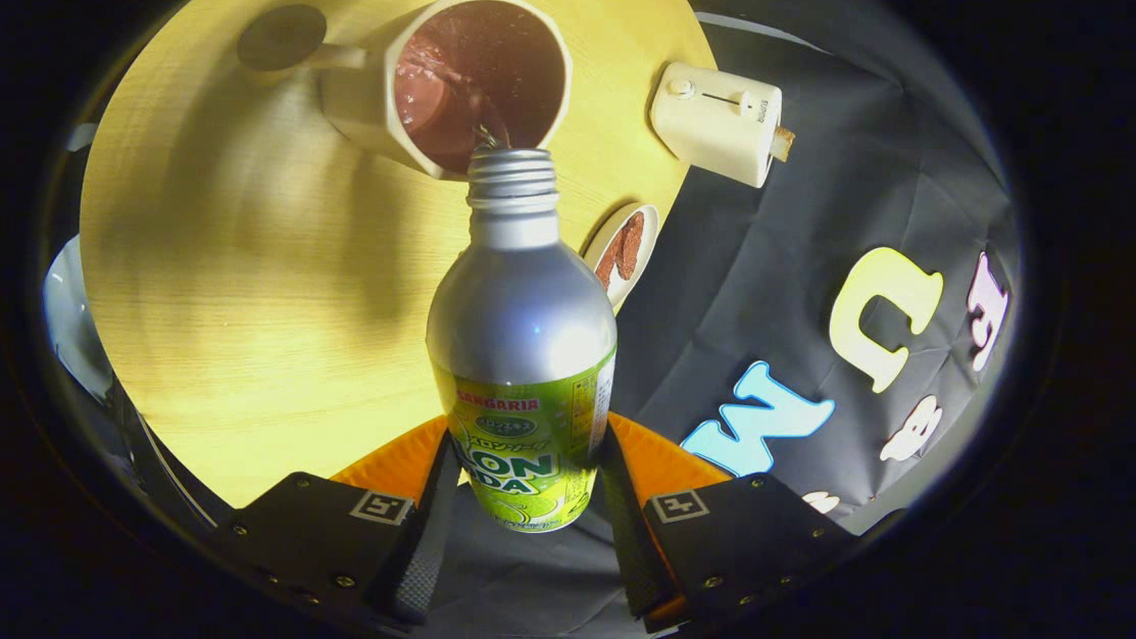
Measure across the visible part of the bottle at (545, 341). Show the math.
Actual size ≈ 5.6 cm
Endpoints: (428, 328), (614, 350)
Size in the image = sqrt((614 - 428)^2 + (350 - 328)^2) = 187 px
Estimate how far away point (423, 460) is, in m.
0.100
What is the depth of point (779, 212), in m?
0.569
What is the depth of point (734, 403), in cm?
62.0
